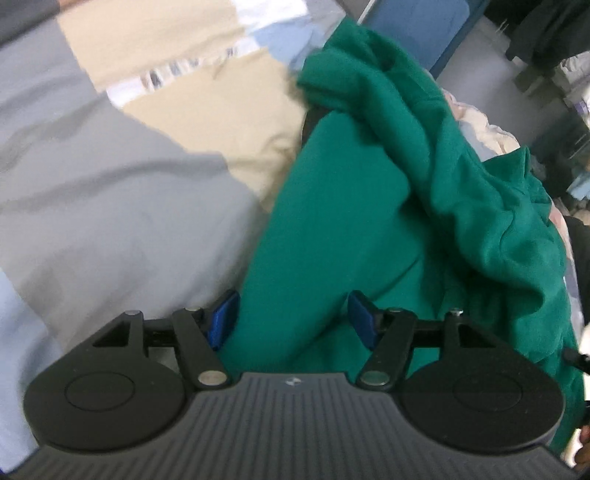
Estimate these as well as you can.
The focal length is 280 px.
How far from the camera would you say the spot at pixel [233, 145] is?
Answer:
From the viewpoint of this photo, the spot at pixel [233, 145] is 22.6 centimeters away.
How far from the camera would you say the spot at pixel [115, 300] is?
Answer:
From the viewpoint of this photo, the spot at pixel [115, 300] is 12.8 centimeters away.
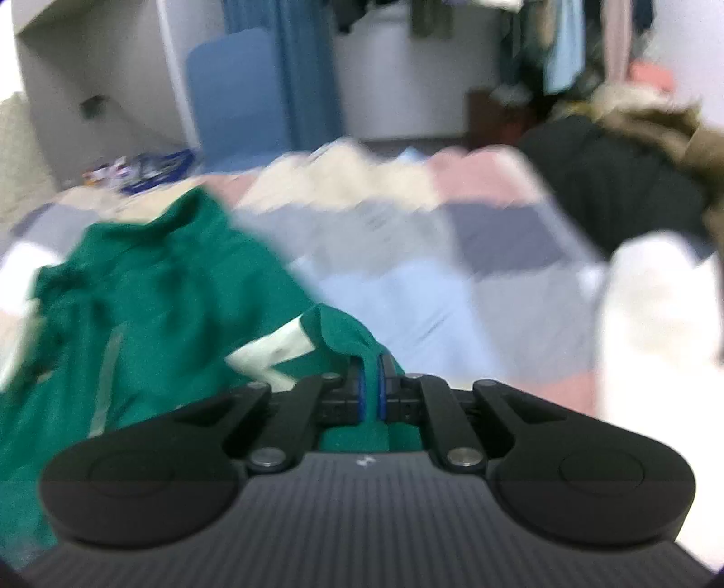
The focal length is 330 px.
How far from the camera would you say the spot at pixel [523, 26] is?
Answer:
From the viewpoint of this photo, the spot at pixel [523, 26] is 104.3 centimeters away.
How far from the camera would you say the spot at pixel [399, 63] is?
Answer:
From the viewpoint of this photo, the spot at pixel [399, 63] is 183.2 centimeters away.
